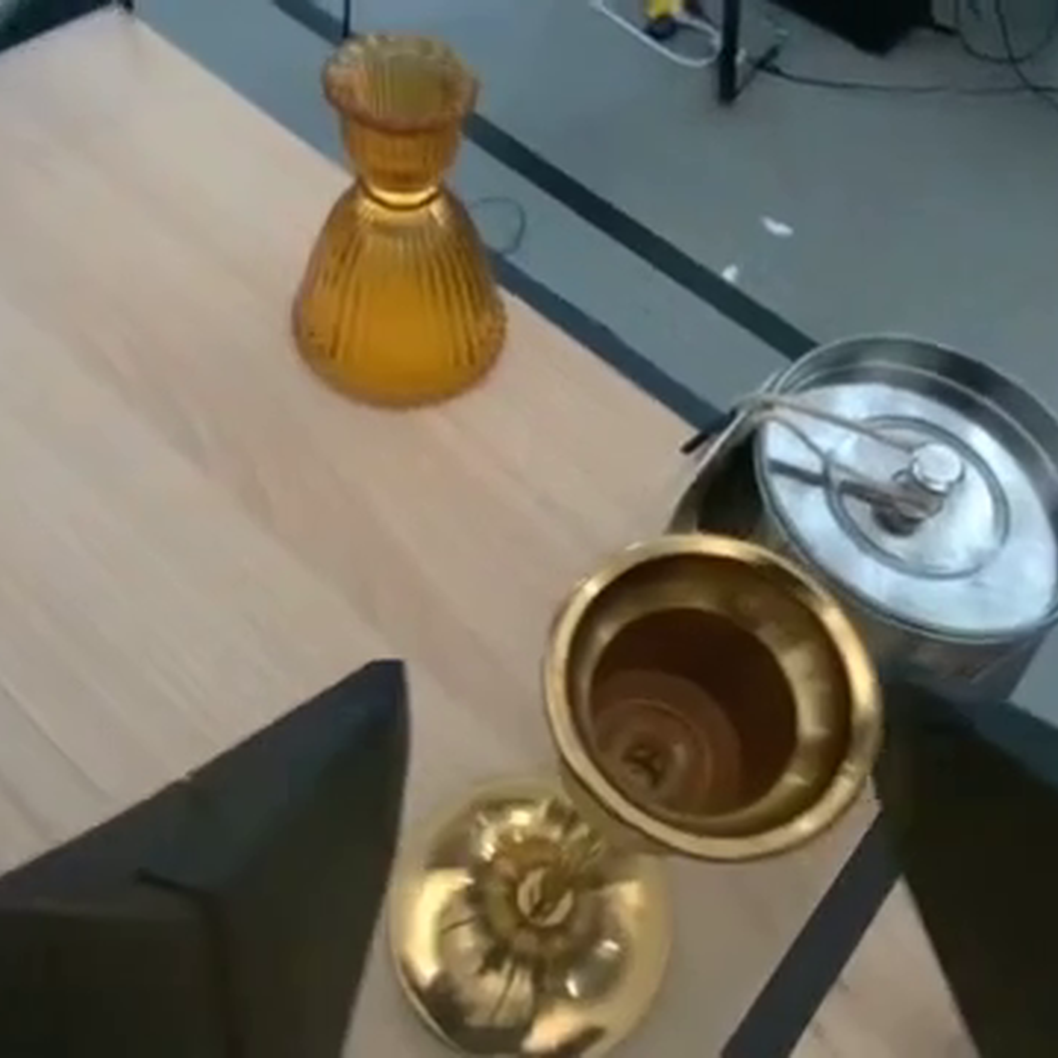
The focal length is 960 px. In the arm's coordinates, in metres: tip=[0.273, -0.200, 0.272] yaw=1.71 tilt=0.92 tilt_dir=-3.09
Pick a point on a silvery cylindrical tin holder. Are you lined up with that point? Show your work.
Silvery cylindrical tin holder: pixel (927, 515)
Where the gripper would land if lowered straight down: (535, 914)
Gap right in the picture ≈ 0.073 m
Gap up in the picture ≈ 0.065 m
Picture right, in the arm's axes = (cos(yaw), sin(yaw)) = (cos(1.71), sin(1.71)) = (-0.139, 0.990)
Picture up, in the arm's axes = (-sin(yaw), cos(yaw)) = (-0.990, -0.139)
Move = gap right * picture right + gap up * picture up = 0.073 * (-0.139, 0.990) + 0.065 * (-0.990, -0.139) = (-0.074, 0.063) m
New position = tip + move = (0.273, -0.200) + (-0.074, 0.063) = (0.199, -0.137) m
Length of the move = sqrt((-0.074)^2 + 0.063^2) = 0.097 m
Lined up (within 0.02 m)? 0.097 >= 0.02, so no
